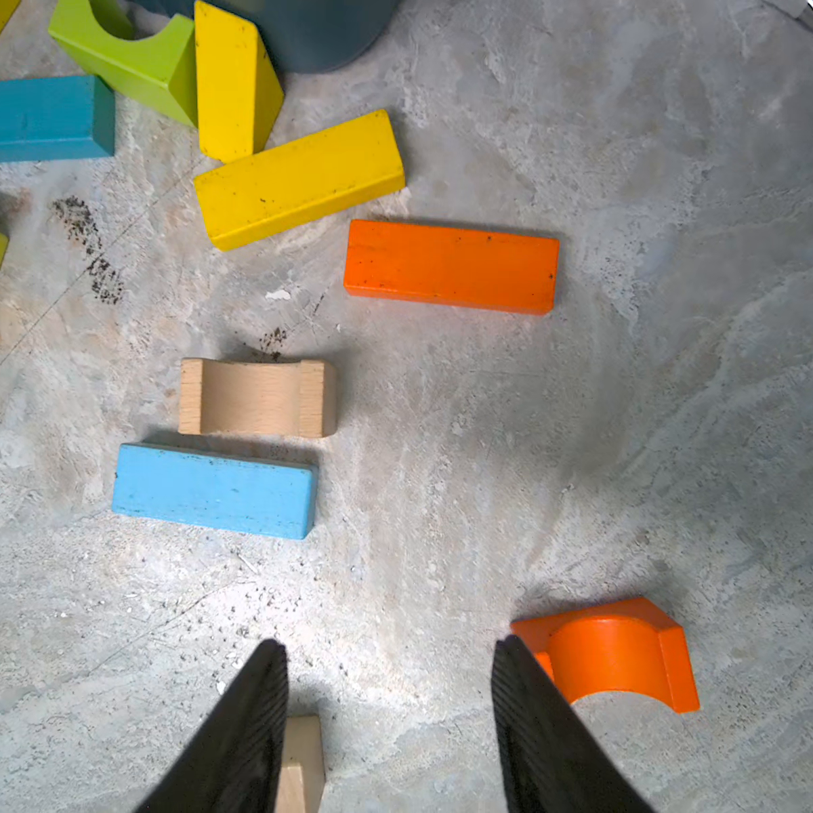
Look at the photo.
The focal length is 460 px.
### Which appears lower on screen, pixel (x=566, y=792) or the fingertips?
pixel (x=566, y=792)

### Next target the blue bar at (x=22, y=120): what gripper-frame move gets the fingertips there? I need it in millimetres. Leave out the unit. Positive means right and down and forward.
-163, -103, 176

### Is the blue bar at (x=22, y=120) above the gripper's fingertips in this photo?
yes

